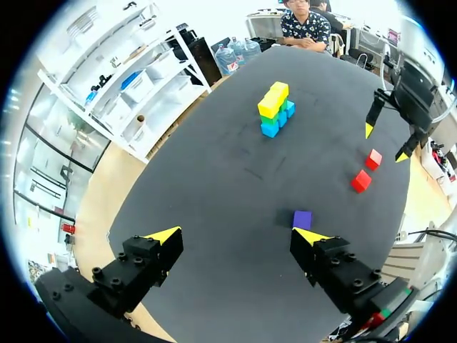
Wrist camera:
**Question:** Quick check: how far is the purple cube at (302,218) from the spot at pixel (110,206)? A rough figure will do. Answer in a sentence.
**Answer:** I get 220 centimetres.

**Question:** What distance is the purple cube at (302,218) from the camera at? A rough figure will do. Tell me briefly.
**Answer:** Looks like 22 centimetres.

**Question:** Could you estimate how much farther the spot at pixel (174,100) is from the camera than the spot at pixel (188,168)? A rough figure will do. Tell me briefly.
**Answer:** Approximately 111 centimetres.

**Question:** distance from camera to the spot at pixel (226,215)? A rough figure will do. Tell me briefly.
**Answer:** 29 centimetres or so.

